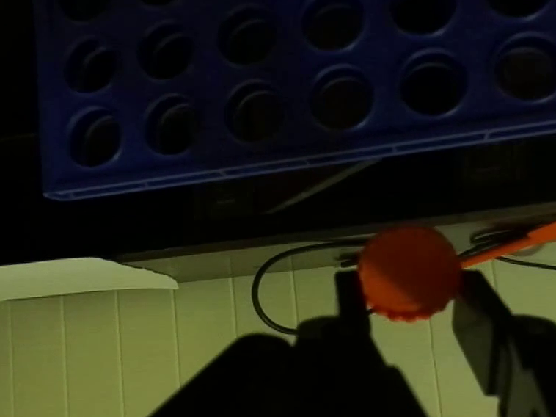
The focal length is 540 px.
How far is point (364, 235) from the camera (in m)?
0.394
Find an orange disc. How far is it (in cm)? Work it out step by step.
Pixel: (408, 264)
Endpoints: (359, 274), (460, 274)
Span in pixels = 460 - 359 = 101 px
Physical span ≈ 2.9 cm
Distance = focal length · physical span / span in pixels = 540 · 2.9 / 101 = 15.5 cm
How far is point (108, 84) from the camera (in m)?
0.223
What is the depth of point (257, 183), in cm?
39.0
